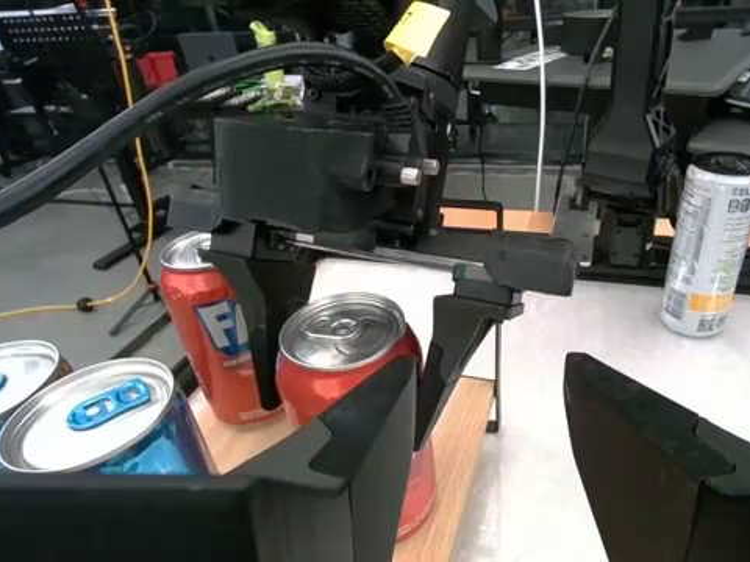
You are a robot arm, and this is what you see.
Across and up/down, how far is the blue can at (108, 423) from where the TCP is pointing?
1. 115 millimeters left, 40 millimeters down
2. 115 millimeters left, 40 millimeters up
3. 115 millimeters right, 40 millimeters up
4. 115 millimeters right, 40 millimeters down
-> 1
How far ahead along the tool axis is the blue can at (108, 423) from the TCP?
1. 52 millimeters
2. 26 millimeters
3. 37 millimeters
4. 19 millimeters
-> 3
